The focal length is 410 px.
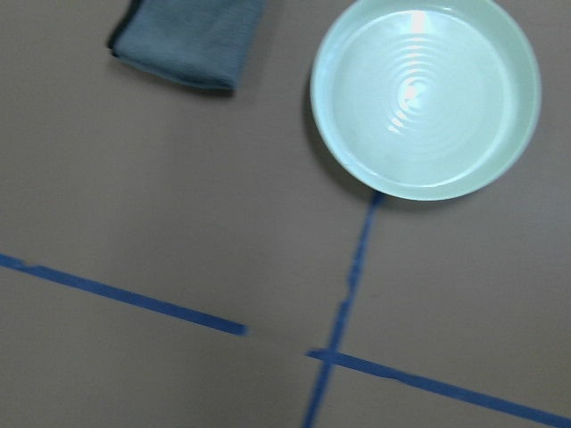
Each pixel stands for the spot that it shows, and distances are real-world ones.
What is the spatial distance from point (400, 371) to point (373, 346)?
2.9 cm

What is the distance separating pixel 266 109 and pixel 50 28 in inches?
8.00

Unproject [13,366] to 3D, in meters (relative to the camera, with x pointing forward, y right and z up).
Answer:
(0.336, -0.223, -0.126)

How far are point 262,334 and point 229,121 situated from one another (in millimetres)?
181

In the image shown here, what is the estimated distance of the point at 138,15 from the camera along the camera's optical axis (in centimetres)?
35.1

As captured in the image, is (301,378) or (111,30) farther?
(111,30)

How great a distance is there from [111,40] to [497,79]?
12.96 inches

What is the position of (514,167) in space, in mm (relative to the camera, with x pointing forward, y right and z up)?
(351, 194, 39)

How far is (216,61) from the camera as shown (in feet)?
1.112

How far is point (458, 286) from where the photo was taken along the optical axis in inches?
13.46

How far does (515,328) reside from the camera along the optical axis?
33.9 cm

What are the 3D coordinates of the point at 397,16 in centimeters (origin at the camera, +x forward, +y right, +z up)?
(35.5, 9.5, 16.9)

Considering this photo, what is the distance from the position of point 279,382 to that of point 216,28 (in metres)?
0.297

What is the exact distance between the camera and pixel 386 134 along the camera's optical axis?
1.133ft

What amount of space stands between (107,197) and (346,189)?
202mm

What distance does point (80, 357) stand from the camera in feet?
1.105

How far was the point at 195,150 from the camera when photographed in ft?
1.151

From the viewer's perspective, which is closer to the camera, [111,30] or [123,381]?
[123,381]

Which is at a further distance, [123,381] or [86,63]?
[86,63]

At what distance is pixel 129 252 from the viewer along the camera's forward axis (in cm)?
34.4

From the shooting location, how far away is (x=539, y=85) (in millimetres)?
340
